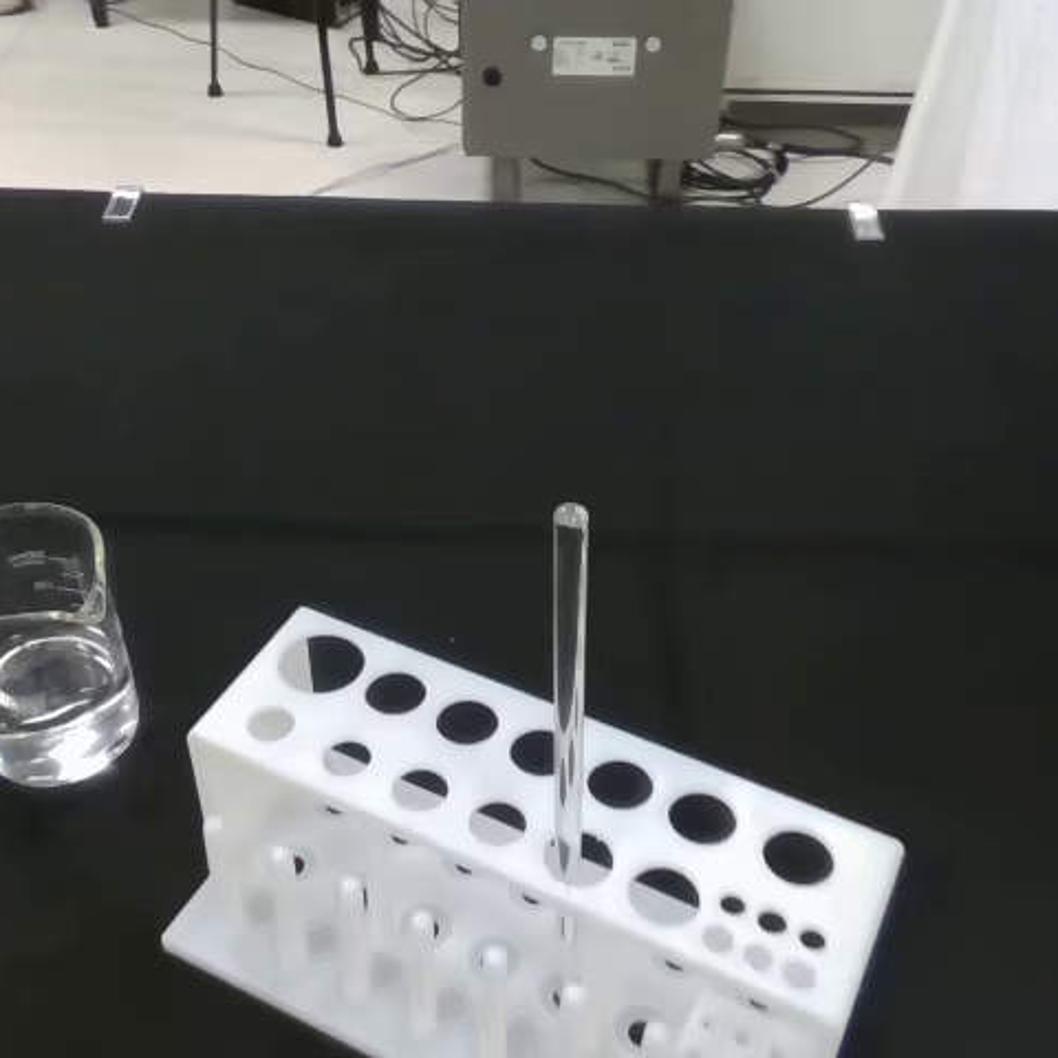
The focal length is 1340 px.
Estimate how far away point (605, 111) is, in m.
2.430
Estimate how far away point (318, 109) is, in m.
2.855
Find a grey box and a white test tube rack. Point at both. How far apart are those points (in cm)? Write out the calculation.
Grey box: at (587, 111), depth ≈ 243.2 cm
White test tube rack: at (380, 898), depth ≈ 46.8 cm
Difference in the image plane ≈ 91.4 cm
Depth difference = 243.2 − 46.8 = 196.4 cm
Straight-line distance = √(difference in the image plane² + depth difference²) = √(91.4² + 196.4²) = 216.6 cm
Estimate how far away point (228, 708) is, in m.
0.467
